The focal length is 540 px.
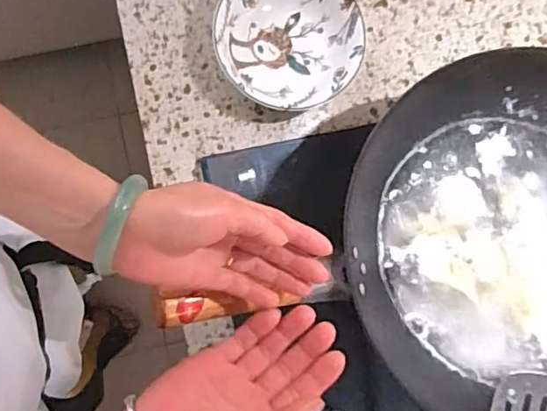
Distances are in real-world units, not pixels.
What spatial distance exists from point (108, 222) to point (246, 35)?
1.263 ft

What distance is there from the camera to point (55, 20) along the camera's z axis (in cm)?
98.8

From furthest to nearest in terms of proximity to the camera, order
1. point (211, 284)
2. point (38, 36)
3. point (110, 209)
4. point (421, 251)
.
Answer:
1. point (38, 36)
2. point (421, 251)
3. point (211, 284)
4. point (110, 209)

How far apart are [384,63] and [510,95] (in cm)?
15.7

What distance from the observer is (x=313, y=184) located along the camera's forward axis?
66.2 cm

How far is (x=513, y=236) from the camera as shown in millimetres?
595

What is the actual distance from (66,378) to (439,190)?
1.298 ft

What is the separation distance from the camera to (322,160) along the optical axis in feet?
2.169

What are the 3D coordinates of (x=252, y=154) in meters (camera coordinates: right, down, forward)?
(-0.027, -0.061, 0.636)

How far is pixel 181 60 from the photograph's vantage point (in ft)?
2.063

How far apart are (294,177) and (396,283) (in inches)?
6.59

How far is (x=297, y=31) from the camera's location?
0.653m

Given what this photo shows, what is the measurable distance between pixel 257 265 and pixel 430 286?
223 millimetres

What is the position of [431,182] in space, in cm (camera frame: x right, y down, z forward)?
(15.1, -2.6, 57.8)

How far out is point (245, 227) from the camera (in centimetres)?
36.1

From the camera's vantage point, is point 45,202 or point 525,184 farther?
point 525,184

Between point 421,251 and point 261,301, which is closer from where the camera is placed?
point 261,301

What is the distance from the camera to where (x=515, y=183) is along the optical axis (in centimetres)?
59.7

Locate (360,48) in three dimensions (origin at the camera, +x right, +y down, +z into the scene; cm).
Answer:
(9.5, -17.9, 62.1)

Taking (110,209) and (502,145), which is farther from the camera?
(502,145)

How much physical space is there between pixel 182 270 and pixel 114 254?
0.177ft

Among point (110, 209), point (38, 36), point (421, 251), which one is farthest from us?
point (38, 36)

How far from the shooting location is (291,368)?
1.375 ft
